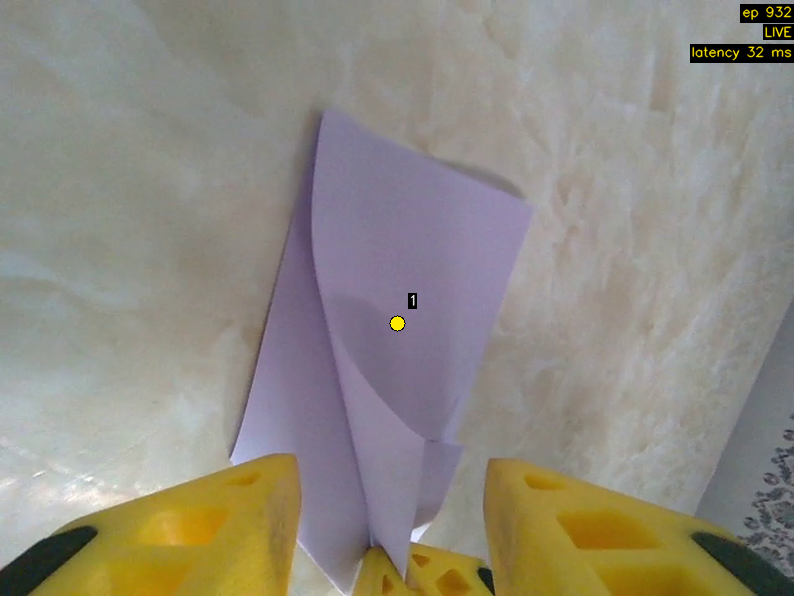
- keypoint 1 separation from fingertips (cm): 7.7
